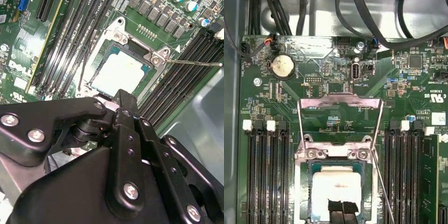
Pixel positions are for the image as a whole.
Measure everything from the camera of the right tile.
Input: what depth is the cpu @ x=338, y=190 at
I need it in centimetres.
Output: 21.0 centimetres.
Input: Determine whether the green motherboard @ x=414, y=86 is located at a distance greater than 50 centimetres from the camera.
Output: No.
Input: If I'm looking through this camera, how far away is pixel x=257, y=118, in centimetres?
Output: 22.0 centimetres.
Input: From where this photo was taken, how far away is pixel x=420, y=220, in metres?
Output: 0.216 metres.
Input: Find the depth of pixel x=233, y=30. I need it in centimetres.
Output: 20.9 centimetres.
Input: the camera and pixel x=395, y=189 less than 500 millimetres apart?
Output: Yes.
